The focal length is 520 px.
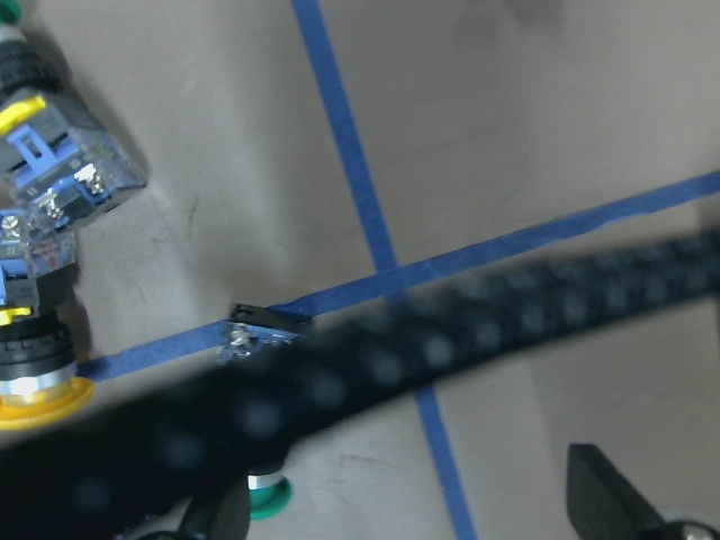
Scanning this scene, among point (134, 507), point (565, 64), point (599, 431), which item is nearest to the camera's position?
point (134, 507)

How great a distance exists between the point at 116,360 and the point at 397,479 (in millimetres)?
137

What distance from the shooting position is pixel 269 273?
8.70 inches

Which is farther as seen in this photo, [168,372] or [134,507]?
[168,372]

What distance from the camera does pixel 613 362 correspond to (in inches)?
9.73

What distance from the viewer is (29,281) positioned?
18.5 cm

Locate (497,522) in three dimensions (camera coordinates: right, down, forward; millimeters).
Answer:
(66, 123, 256)

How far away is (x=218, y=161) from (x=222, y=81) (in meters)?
0.03

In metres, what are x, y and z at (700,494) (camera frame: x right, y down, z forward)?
(0.173, 0.114, 0.267)

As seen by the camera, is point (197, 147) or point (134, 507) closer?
point (134, 507)

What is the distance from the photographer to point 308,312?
0.741 ft

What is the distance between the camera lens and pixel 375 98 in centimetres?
21.3

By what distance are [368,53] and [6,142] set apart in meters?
0.14

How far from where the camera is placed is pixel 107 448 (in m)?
0.19

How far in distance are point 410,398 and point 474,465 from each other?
0.05 m

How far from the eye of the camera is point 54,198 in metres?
0.18

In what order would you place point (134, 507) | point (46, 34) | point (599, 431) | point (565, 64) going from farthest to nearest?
point (599, 431), point (565, 64), point (46, 34), point (134, 507)

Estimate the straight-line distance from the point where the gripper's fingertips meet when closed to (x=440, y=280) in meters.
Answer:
0.09

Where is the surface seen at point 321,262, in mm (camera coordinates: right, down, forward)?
(-18, -4, 223)

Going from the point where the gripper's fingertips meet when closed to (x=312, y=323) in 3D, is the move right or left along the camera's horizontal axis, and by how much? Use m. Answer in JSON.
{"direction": "left", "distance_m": 0.034}

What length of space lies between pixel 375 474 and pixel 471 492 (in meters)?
0.05

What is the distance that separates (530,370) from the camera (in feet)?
0.80

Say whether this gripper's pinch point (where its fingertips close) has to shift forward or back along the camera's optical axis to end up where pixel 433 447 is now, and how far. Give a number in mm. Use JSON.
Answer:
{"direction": "forward", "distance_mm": 84}

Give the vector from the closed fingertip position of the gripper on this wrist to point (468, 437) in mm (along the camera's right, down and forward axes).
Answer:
(37, 20, 86)

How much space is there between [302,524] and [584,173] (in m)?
0.20

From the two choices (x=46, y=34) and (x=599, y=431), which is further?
(x=599, y=431)

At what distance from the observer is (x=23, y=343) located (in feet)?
0.62
